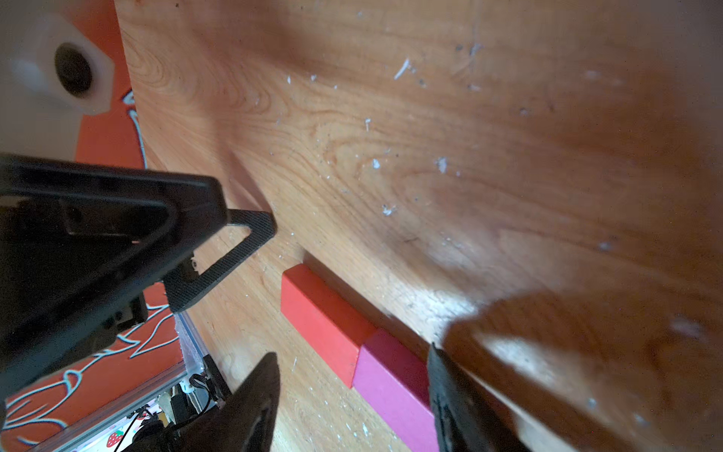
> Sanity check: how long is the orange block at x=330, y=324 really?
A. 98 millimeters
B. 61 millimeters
B.
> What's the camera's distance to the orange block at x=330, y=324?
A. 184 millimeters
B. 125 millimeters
B.
